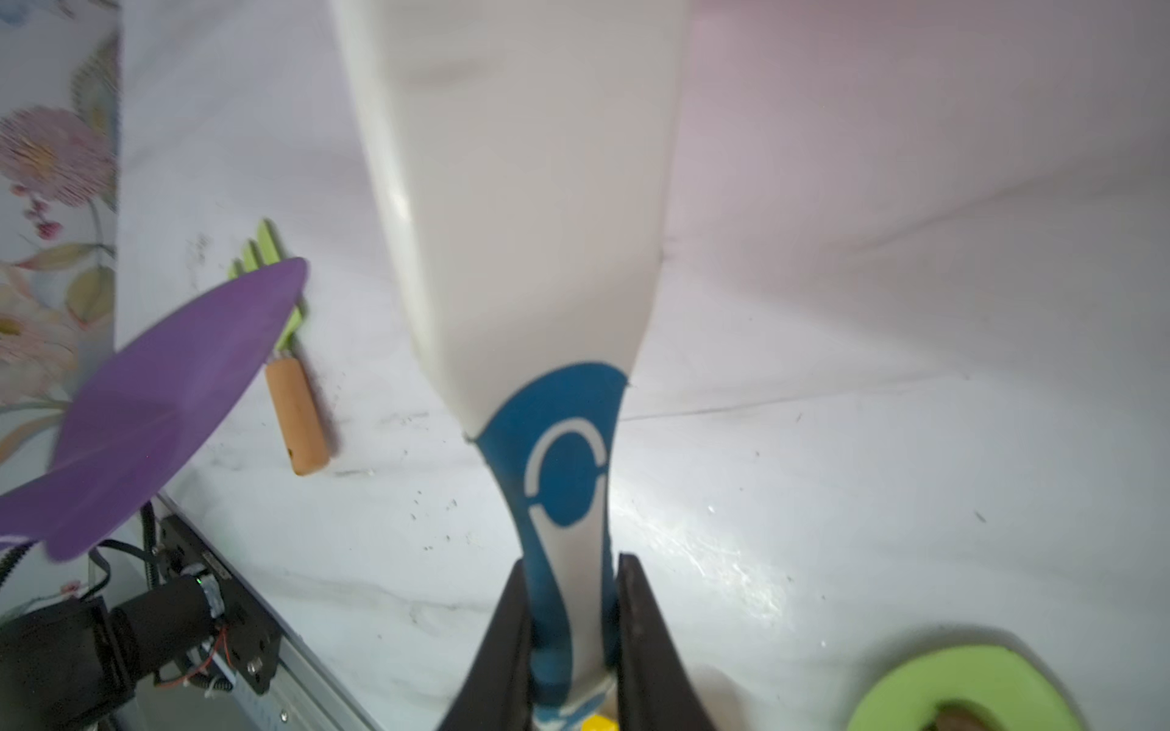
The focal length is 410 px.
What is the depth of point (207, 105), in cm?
34.0
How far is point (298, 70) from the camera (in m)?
0.286
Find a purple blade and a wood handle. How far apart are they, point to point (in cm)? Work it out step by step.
Purple blade: pixel (156, 399), depth ≈ 12.6 cm
Wood handle: pixel (290, 391), depth ≈ 29.0 cm
Gap in the image plane ≈ 7.2 cm
Depth gap = 29.0 - 12.6 = 16.4 cm
Straight-line distance = √(gap in the image plane² + depth gap²) = √(7.2² + 16.4²) = 17.9 cm
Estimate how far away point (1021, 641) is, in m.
0.145
